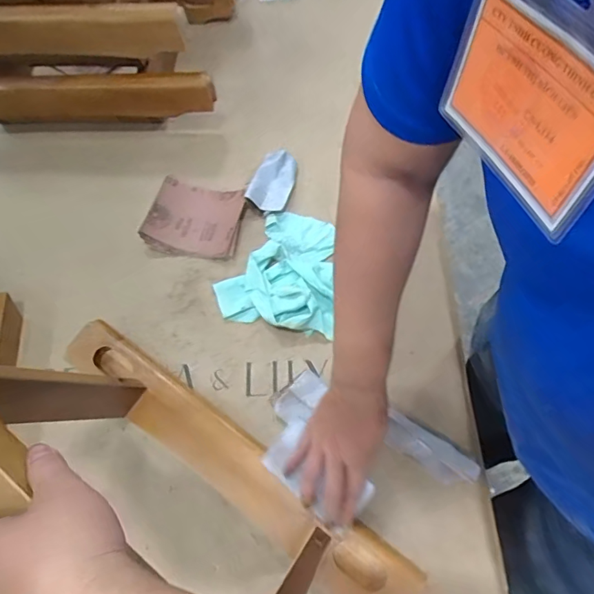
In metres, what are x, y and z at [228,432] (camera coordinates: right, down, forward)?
(-0.079, 0.157, 0.542)

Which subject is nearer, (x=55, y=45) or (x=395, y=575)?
(x=395, y=575)

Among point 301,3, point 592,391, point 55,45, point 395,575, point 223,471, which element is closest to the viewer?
point 592,391

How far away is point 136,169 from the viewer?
2.578 ft

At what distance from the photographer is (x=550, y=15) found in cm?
17.5

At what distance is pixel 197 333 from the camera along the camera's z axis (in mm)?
631

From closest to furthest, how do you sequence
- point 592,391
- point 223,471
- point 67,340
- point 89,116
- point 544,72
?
1. point 544,72
2. point 592,391
3. point 223,471
4. point 67,340
5. point 89,116

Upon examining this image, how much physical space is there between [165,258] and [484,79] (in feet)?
1.78

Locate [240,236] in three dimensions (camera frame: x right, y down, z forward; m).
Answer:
(-0.085, -0.090, 0.699)

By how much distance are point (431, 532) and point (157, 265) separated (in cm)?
49.2

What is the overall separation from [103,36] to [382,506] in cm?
71.7

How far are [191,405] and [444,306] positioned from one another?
0.35 metres

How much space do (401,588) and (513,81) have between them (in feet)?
1.55

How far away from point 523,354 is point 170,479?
16.97 inches

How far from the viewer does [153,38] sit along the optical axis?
663 millimetres

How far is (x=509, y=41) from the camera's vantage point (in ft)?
0.64

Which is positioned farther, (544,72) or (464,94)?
(464,94)

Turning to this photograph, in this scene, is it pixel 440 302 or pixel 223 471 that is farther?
pixel 440 302

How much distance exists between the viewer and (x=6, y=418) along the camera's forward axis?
1.263 ft

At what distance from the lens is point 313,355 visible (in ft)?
2.01

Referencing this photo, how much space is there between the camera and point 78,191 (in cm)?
74.8

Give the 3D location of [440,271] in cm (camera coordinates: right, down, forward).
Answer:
(19.2, -3.4, 62.5)

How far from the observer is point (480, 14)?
0.20m
